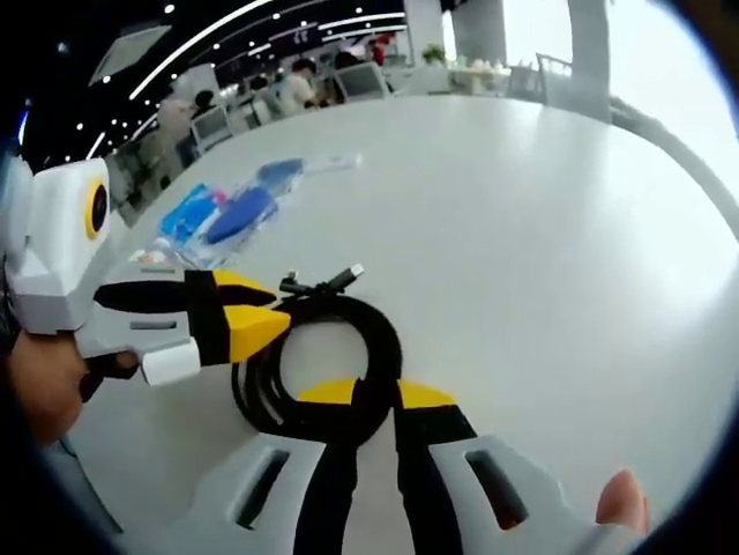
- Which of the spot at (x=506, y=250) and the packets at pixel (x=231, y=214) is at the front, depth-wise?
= spot at (x=506, y=250)
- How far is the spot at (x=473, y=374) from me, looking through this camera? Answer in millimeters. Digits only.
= 129
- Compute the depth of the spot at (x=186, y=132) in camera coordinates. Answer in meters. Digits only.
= 1.981
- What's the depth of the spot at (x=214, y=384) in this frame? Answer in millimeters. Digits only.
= 146
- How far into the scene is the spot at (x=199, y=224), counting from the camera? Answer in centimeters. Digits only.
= 29.1
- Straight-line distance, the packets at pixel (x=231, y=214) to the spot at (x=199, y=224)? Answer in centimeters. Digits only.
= 6.5
